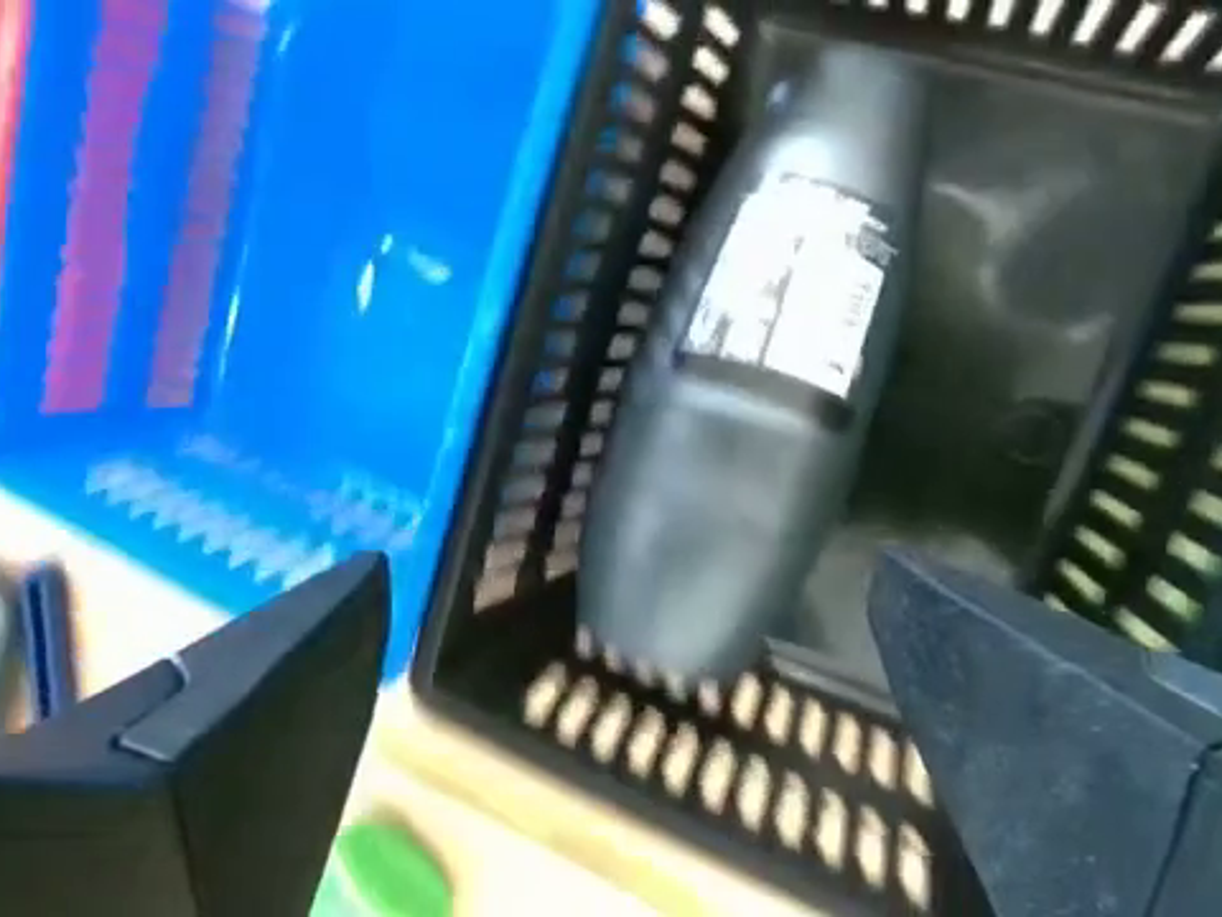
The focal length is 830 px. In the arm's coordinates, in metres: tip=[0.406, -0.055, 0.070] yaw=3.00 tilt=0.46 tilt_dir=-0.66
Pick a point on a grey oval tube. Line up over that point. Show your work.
Grey oval tube: at (782, 383)
Going straight down, the gripper lands at: (714, 541)
Offset right in the picture ≈ 0.010 m
Offset up in the picture ≈ 0.026 m
Picture right, in the arm's axes = (cos(yaw), sin(yaw)) = (cos(3.00), sin(3.00)) = (-0.990, 0.141)
Picture up, in the arm's axes = (-sin(yaw), cos(yaw)) = (-0.141, -0.990)
Move = offset right × picture right + offset up × picture up = 0.010 × (-0.990, 0.141) + 0.026 × (-0.141, -0.990) = (-0.014, -0.024) m
Goal = tip + move = (0.406, -0.055) + (-0.014, -0.024) = (0.392, -0.079) m
Distance to move = √((-0.014)² + (-0.024)²) = 0.028 m
Already lined up (within 0.02 m)? 0.028 ≥ 0.02, so no
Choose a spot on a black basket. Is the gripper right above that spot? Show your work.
Black basket: at (1139, 383)
Going straight down, the gripper lands at: (714, 541)
Offset right in the picture ≈ 0.067 m
Offset up in the picture ≈ 0.026 m
Picture right, in the arm's axes = (cos(yaw), sin(yaw)) = (cos(3.00), sin(3.00)) = (-0.990, 0.141)
Picture up, in the arm's axes = (-sin(yaw), cos(yaw)) = (-0.141, -0.990)
Move = offset right × picture right + offset up × picture up = 0.067 × (-0.990, 0.141) + 0.026 × (-0.141, -0.990) = (-0.070, -0.016) m
Goal = tip + move = (0.406, -0.055) + (-0.070, -0.016) = (0.336, -0.071) m
Distance to move = √((-0.070)² + (-0.016)²) = 0.072 m
Lined up (within 0.02 m)? 0.072 ≥ 0.02, so no
